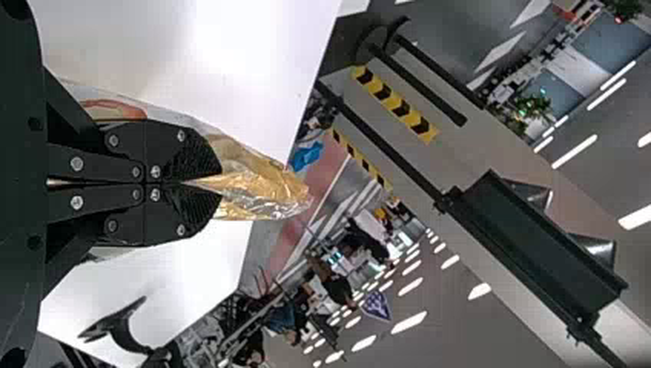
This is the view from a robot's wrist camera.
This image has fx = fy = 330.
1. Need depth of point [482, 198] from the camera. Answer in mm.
1542
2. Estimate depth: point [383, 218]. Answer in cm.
1067.2
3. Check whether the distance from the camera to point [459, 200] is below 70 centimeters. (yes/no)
no
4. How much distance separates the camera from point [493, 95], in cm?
886.1
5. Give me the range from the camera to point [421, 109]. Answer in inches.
96.8
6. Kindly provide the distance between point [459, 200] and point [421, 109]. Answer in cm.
107.5
